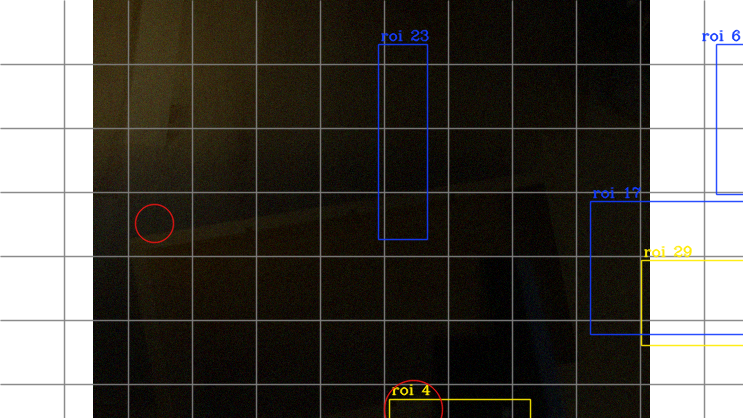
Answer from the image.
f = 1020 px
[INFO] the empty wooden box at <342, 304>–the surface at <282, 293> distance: 0.040 metres
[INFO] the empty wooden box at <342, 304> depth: 0.670 metres
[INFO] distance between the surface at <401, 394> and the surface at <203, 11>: 0.294 metres
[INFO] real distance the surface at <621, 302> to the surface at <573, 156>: 0.103 metres
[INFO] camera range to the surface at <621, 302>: 0.673 metres
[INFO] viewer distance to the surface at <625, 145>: 0.682 metres
